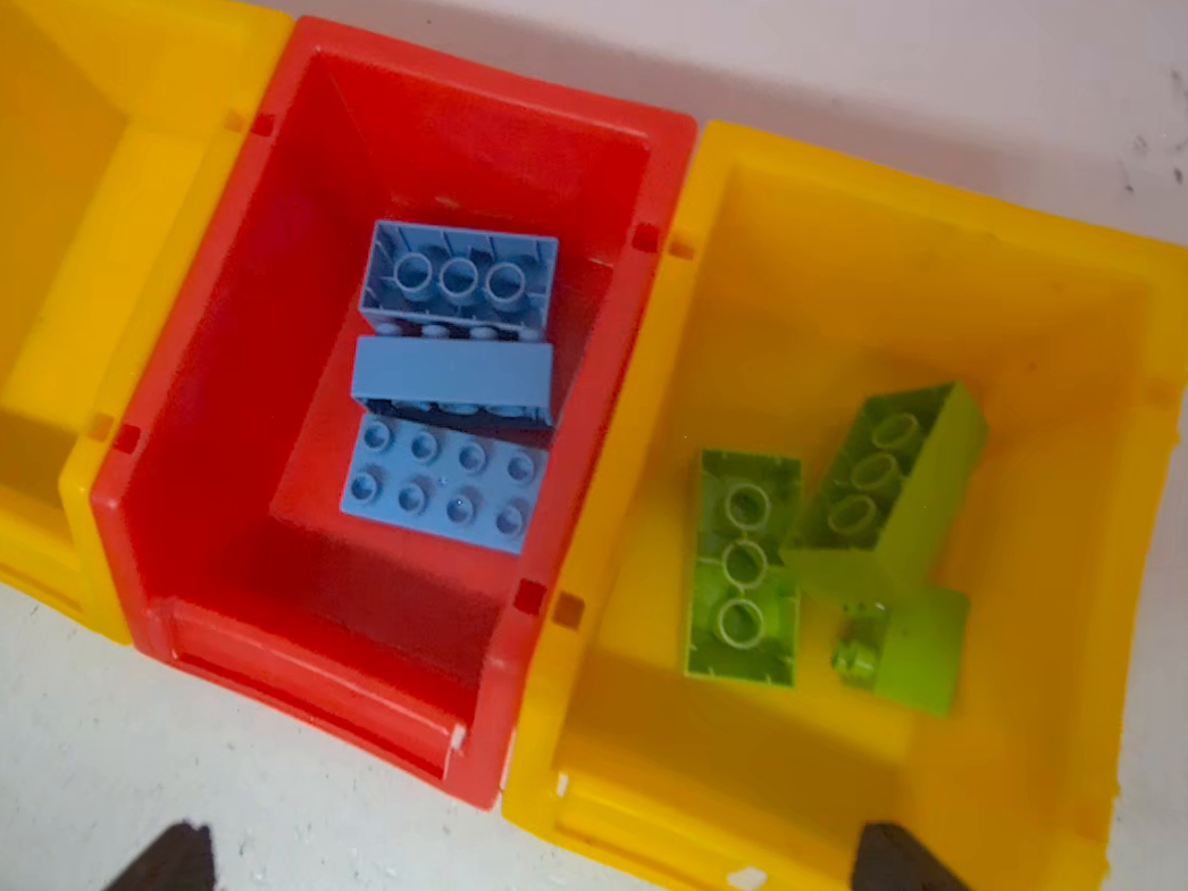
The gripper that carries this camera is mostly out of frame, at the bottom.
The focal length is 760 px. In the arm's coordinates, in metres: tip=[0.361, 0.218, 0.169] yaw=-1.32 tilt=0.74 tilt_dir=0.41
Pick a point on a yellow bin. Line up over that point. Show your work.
Yellow bin: pixel (950, 207)
Going straight down, the gripper lands at: (576, 750)
Gap right in the image ≈ 0.096 m
Gap up in the image ≈ 0.121 m
Image right, in the arm's axes = (cos(yaw), sin(yaw)) = (cos(-1.32), sin(-1.32)) = (0.248, -0.969)
Image up, in the arm's axes = (-sin(yaw), cos(yaw)) = (0.969, 0.248)
Move = gap right × image right + gap up × image up = 0.096 × (0.248, -0.969) + 0.121 × (0.969, 0.248) = (0.141, -0.063) m
New position = tip + move = (0.361, 0.218) + (0.141, -0.063) = (0.502, 0.155) m
Length of the move = √(0.141² + (-0.063)²) = 0.154 m
Lined up before the move (within 0.02 m)? 0.154 ≥ 0.02, so no
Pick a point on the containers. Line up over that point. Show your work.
Containers: pixel (8, 224)
Going straight down, the gripper lands at: (576, 750)
Gap right in the image ≈ -0.202 m
Gap up in the image ≈ 0.163 m
Image right, in the arm's axes = (cos(yaw), sin(yaw)) = (cos(-1.32), sin(-1.32)) = (0.248, -0.969)
Image up, in the arm's axes = (-sin(yaw), cos(yaw)) = (0.969, 0.248)
Move = gap right × image right + gap up × image up = -0.202 × (0.248, -0.969) + 0.163 × (0.969, 0.248) = (0.108, 0.236) m
New position = tip + move = (0.361, 0.218) + (0.108, 0.236) = (0.469, 0.454) m
Length of the move = √(0.108² + 0.236²) = 0.260 m
Lined up before the move (within 0.02 m)? 0.260 ≥ 0.02, so no
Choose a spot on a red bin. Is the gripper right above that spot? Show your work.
Red bin: pixel (488, 75)
Going straight down, the gripper lands at: (576, 750)
Gap right in the image ≈ -0.017 m
Gap up in the image ≈ 0.166 m
Image right, in the arm's axes = (cos(yaw), sin(yaw)) = (cos(-1.32), sin(-1.32)) = (0.248, -0.969)
Image up, in the arm's axes = (-sin(yaw), cos(yaw)) = (0.969, 0.248)
Move = gap right × image right + gap up × image up = -0.017 × (0.248, -0.969) + 0.166 × (0.969, 0.248) = (0.157, 0.058) m
New position = tip + move = (0.361, 0.218) + (0.157, 0.058) = (0.518, 0.276) m
Length of the move = √(0.157² + 0.058²) = 0.167 m
Lined up (within 0.02 m)? 0.167 ≥ 0.02, so no
